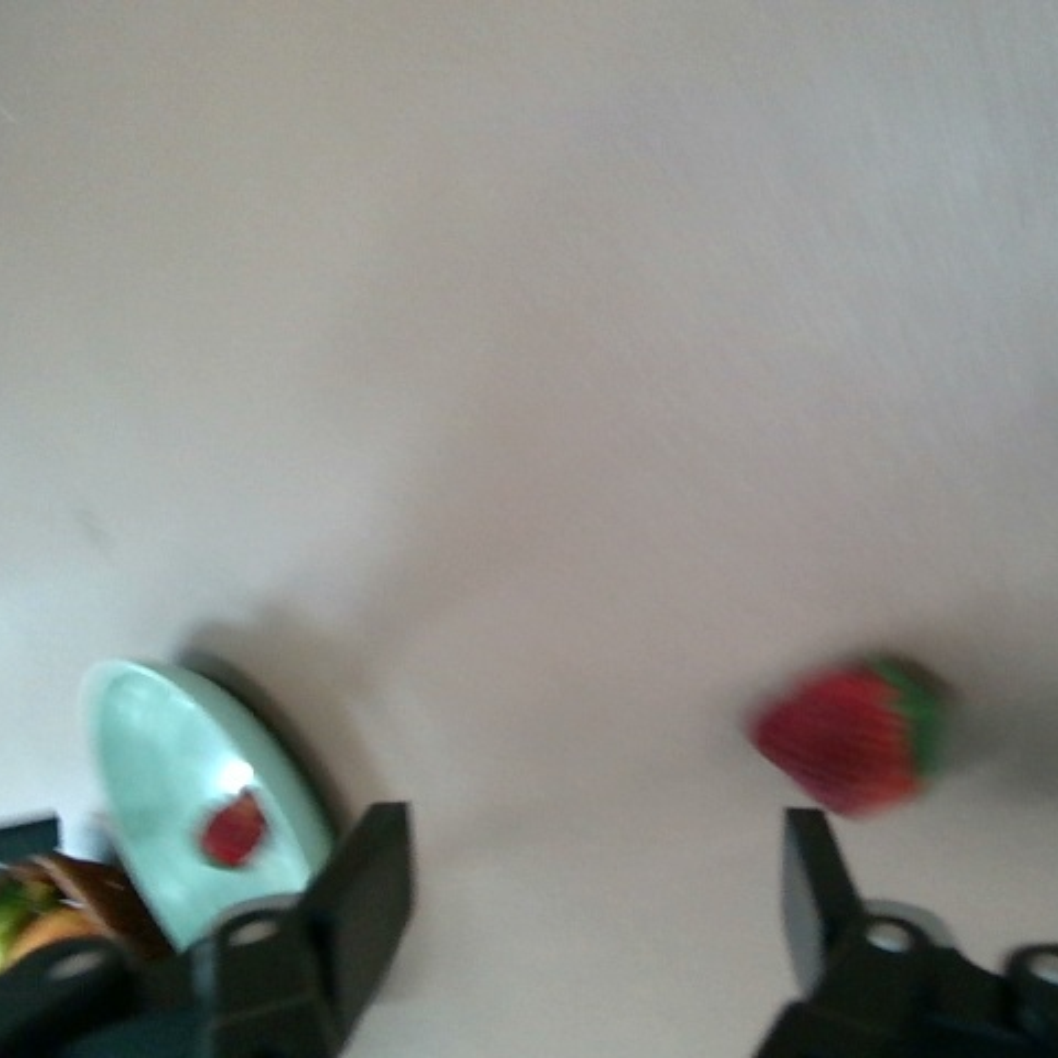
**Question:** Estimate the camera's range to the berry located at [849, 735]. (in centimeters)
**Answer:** 18.9 cm.

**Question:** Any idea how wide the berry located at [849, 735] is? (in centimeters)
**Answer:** 3.6 cm.

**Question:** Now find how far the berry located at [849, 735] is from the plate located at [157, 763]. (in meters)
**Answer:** 0.417 m.

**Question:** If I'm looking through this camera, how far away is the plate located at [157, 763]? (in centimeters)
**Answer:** 45.5 cm.

